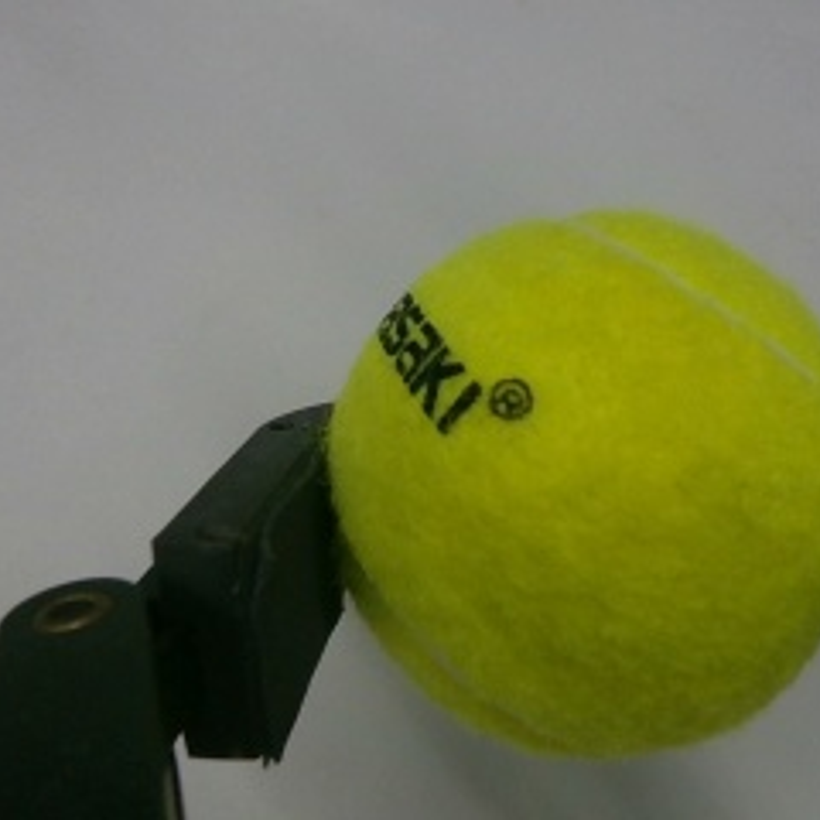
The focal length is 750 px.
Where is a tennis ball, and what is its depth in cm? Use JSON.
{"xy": [599, 439], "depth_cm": 6.9}
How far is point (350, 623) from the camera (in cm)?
15.5
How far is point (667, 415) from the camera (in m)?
0.069
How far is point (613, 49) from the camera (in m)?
0.222
